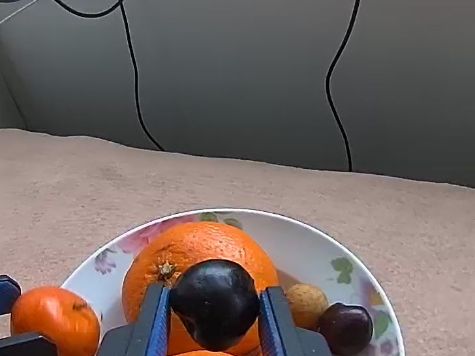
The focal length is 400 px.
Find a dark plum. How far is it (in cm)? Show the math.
Location: (214, 312)
Opposite edges: (190, 266), (243, 336)
Size in pixels = √((243 − 190)² + (336 − 266)²) = 88 px
True size ≈ 2.5 cm
Distance = focal length × true size ÷ size in pixels = 400 × 2.5 ÷ 88 = 11.4 cm
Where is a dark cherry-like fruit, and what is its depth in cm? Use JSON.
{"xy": [345, 328], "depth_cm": 15.8}
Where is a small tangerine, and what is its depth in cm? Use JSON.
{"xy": [55, 322], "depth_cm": 14.0}
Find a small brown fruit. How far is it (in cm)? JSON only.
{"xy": [306, 302], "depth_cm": 17.6}
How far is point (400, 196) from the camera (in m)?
0.257
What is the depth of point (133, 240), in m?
0.225
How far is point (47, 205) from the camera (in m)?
0.300
